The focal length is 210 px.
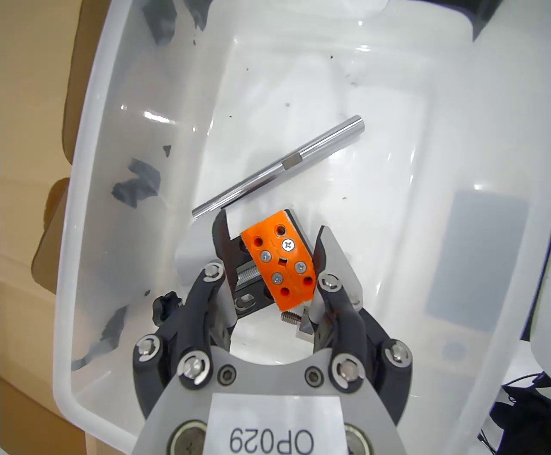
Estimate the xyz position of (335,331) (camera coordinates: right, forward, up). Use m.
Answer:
(0.024, 0.071, -0.035)

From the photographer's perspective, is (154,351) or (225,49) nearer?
(154,351)

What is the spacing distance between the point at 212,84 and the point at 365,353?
0.711ft

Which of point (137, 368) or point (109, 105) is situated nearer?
point (137, 368)

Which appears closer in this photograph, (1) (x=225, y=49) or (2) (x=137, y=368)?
(2) (x=137, y=368)

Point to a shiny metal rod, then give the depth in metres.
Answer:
[278,167], 0.171 metres

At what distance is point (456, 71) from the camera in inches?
5.85

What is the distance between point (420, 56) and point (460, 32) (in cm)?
4.4

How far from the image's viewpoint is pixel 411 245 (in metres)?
0.159

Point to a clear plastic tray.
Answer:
(73, 214)

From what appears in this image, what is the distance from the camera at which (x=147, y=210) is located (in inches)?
6.11

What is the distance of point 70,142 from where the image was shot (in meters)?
0.104

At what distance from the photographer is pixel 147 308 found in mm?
184

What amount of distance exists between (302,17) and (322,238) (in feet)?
0.627

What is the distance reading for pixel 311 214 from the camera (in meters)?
0.170

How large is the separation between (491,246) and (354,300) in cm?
15.5

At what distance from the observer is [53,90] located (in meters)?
0.152

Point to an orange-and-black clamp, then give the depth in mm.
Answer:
(278, 262), 133 mm

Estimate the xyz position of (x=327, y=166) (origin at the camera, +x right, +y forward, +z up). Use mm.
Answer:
(50, 166, 51)

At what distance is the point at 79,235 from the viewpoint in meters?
0.111
